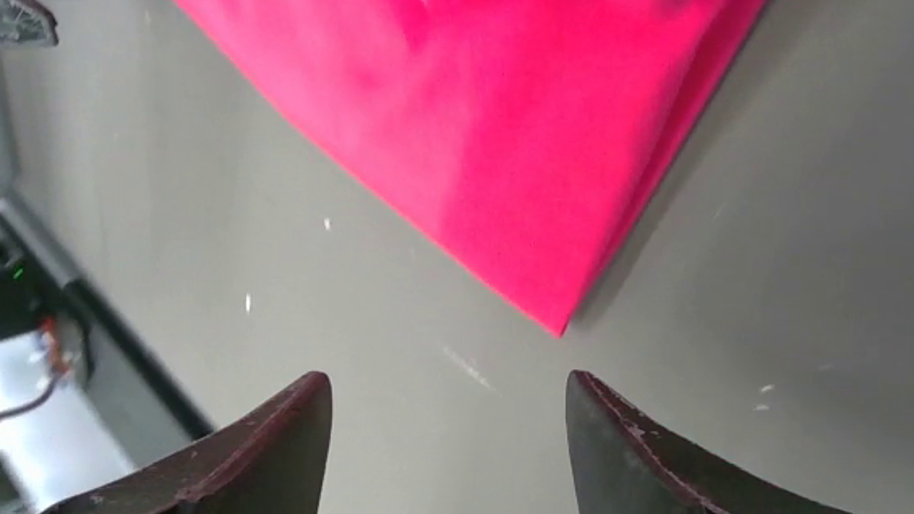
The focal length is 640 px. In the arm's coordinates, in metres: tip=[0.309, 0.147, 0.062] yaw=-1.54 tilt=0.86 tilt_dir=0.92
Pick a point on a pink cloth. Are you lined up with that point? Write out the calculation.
Pink cloth: at (508, 65)
Where the gripper would land, going straight down: (556, 326)
Error right in the picture ≈ -0.010 m
Error up in the picture ≈ 0.070 m
Picture right, in the arm's axes = (cos(yaw), sin(yaw)) = (cos(-1.54), sin(-1.54)) = (0.031, -1.000)
Picture up, in the arm's axes = (-sin(yaw), cos(yaw)) = (1.000, 0.031)
Move = error right · picture right + error up · picture up = -0.010 · (0.031, -1.000) + 0.070 · (1.000, 0.031) = (0.070, 0.012) m
Target = tip + move = (0.309, 0.147) + (0.070, 0.012) = (0.379, 0.159) m
Distance to move = √(0.070² + 0.012²) = 0.071 m
Lined up (within 0.02 m)? 0.071 ≥ 0.02, so no
